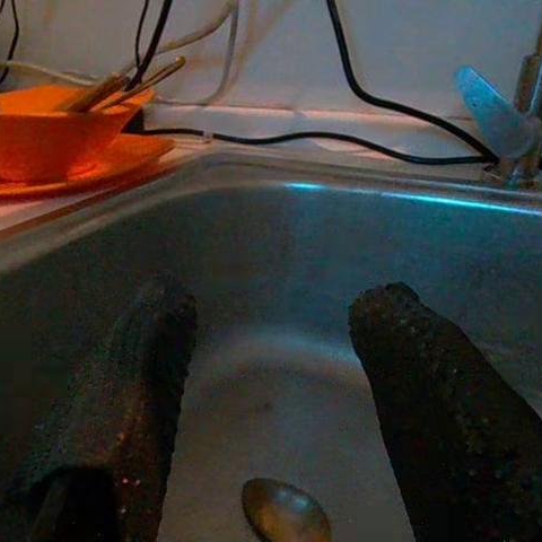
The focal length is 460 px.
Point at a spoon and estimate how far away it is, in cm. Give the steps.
Position in the image: (283, 512)
Edges: (243, 509), (323, 509)
Apparent size = 323 - 243 = 80 px
Physical size ≈ 5.3 cm
Depth = focal length · physical size / apparent size = 460 · 5.3 / 80 = 30.5 cm
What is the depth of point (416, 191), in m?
0.34
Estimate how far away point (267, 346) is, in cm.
40.2
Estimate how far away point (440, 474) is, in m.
0.07
